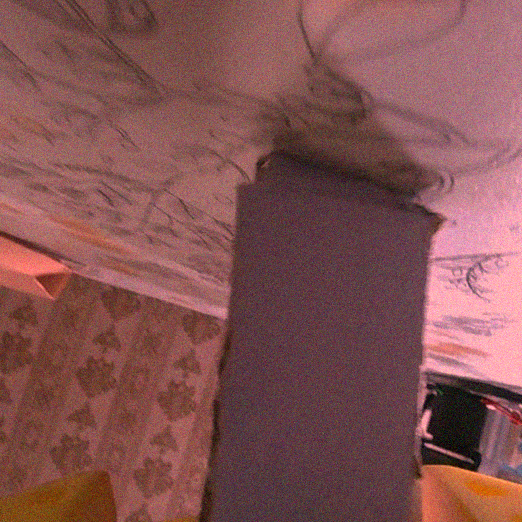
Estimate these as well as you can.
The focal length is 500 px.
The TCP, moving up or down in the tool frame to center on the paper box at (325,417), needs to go 27 mm up.
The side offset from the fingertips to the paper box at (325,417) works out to 8 mm right.
